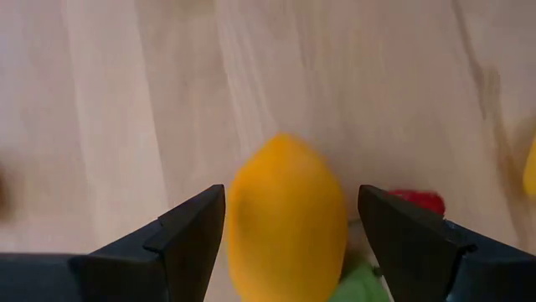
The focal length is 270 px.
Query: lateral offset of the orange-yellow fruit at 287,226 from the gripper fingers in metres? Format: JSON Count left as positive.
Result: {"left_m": 0.003}
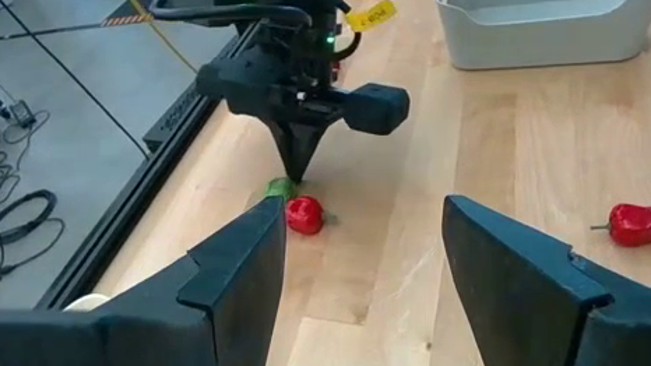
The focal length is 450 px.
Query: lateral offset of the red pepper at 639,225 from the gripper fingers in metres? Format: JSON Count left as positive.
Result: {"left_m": -0.189}
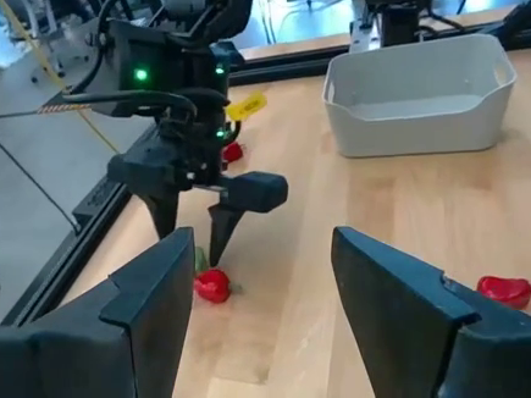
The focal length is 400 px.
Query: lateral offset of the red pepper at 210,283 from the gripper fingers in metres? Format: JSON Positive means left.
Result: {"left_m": 0.031}
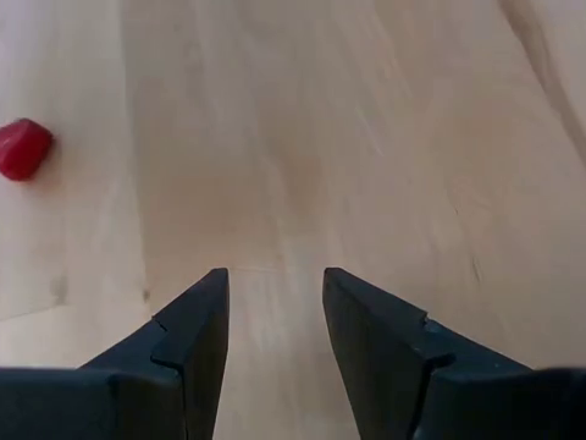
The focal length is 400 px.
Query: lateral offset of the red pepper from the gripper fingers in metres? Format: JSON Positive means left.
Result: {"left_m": 0.135}
